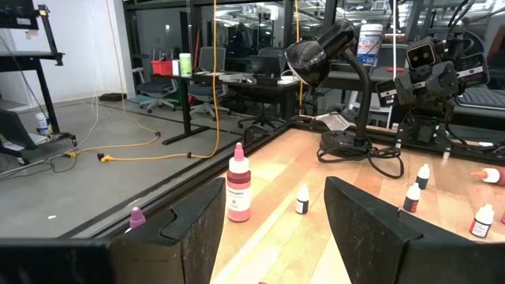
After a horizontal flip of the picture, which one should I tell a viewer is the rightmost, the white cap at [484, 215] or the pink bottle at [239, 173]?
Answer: The pink bottle
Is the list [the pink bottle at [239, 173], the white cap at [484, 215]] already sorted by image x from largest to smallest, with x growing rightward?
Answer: No
